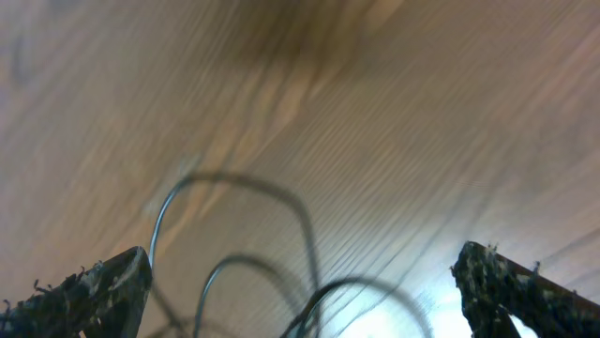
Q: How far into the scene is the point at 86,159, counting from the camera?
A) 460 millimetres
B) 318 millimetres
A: B) 318 millimetres
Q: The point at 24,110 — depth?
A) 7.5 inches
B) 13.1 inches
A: B) 13.1 inches
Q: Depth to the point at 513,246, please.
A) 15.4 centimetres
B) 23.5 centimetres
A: B) 23.5 centimetres
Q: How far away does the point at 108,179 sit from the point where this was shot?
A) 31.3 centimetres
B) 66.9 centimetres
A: A) 31.3 centimetres
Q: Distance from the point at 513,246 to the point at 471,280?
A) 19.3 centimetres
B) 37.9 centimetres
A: A) 19.3 centimetres
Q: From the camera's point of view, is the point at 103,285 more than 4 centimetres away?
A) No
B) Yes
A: B) Yes
